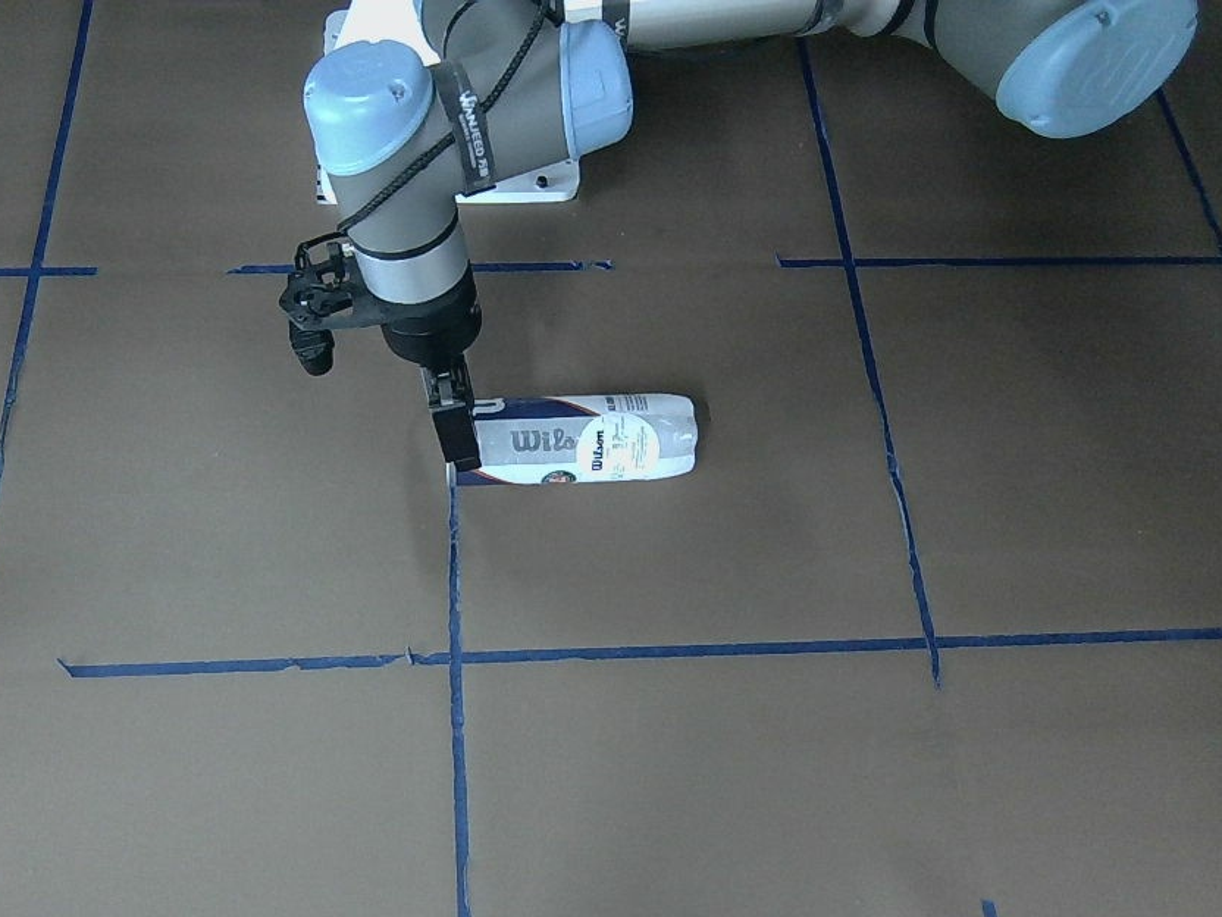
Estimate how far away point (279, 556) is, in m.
0.861
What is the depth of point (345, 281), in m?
0.712
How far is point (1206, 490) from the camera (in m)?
0.930
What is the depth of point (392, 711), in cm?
81.1
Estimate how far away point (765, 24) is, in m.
0.754
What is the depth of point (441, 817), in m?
0.781
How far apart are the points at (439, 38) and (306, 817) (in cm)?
57.2
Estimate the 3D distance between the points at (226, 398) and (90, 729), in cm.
31.3
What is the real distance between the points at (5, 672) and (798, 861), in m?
0.642
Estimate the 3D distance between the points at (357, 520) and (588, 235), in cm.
38.0
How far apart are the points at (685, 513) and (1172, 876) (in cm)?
47.1
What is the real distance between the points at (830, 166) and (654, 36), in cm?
40.5
